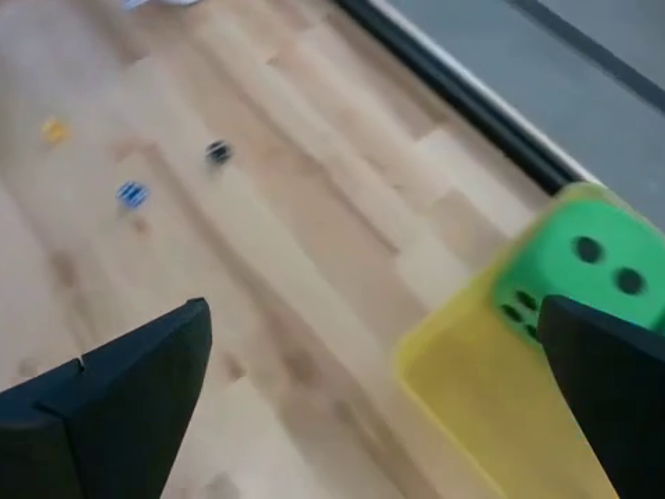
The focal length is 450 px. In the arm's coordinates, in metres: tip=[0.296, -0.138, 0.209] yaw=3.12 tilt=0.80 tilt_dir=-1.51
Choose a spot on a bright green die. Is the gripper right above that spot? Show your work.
Bright green die: pixel (595, 258)
Where the gripper would land: (387, 412)
Error right in the image ≈ 0.120 m
Error up in the image ≈ 0.076 m
Image right, in the arm's axes = (cos(yaw), sin(yaw)) = (cos(3.12), sin(3.12)) = (-1.000, 0.022)
Image up, in the arm's axes = (-sin(yaw), cos(yaw)) = (-0.022, -1.000)
Move = error right * image right + error up * image up = 0.120 * (-1.000, 0.022) + 0.076 * (-0.022, -1.000) = (-0.122, -0.073) m
Goal = tip + move = (0.296, -0.138) + (-0.122, -0.073) = (0.174, -0.211) m
Distance to move = sqrt((-0.122)^2 + (-0.073)^2) = 0.142 m
Lined up (within 0.02 m)? 0.142 >= 0.02, so no
